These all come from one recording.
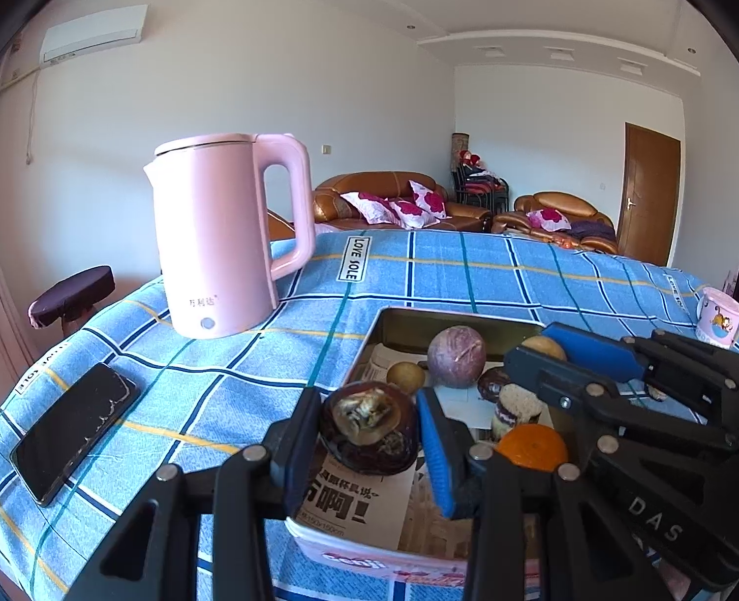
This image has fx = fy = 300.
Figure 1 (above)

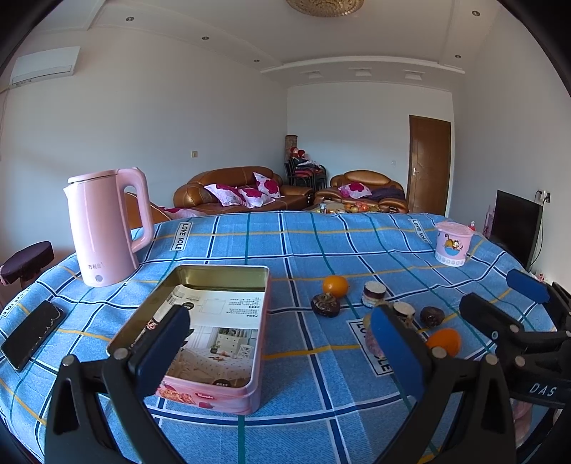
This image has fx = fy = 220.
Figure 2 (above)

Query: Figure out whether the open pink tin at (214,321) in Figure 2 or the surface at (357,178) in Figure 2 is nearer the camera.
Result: open pink tin at (214,321) in Figure 2
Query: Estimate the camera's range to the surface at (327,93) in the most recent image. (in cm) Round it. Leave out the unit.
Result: 370
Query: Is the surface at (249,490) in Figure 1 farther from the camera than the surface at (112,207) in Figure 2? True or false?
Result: False.
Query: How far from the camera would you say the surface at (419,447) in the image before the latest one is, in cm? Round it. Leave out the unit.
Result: 10
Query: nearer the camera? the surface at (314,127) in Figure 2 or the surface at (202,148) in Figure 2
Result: surface at (202,148) in Figure 2
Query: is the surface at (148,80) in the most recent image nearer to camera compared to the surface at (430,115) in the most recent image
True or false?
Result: True.
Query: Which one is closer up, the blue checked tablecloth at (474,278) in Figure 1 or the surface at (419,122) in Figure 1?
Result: blue checked tablecloth at (474,278) in Figure 1
